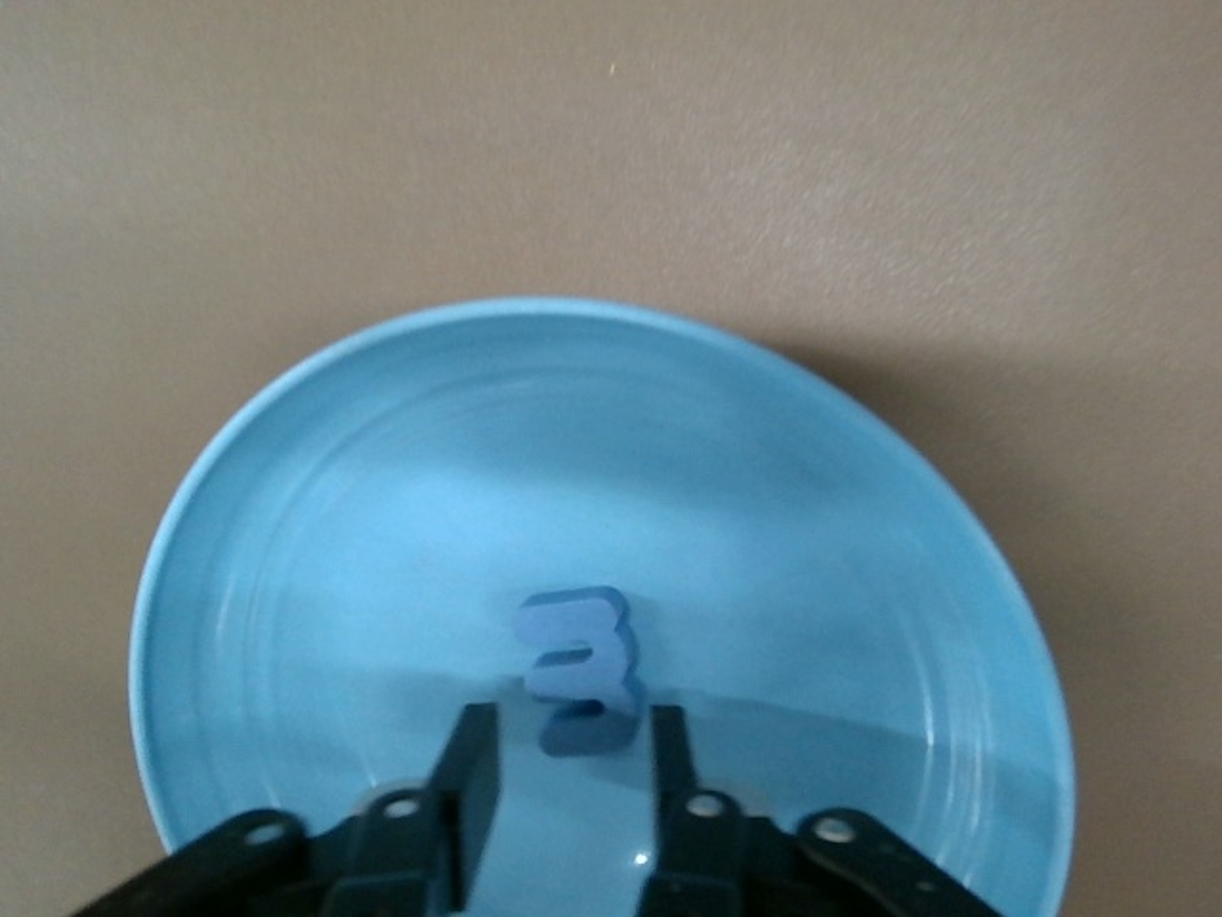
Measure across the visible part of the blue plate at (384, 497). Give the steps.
Real size ≈ 17.7 cm
Opposite edges: (138, 607), (1028, 607)
Size in pixels = 1028 − 138 = 890 px
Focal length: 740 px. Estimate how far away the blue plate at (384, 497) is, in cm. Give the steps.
Depth = focal length × real size / size in pixels = 740 × 17.7 / 890 = 14.7 cm
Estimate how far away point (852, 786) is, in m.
0.157
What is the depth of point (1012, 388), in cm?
14.0
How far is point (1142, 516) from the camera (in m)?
0.140
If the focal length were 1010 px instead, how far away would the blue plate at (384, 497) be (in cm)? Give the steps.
Depth = focal length × real size / size in pixels = 1010 × 17.7 / 890 = 20.1 cm
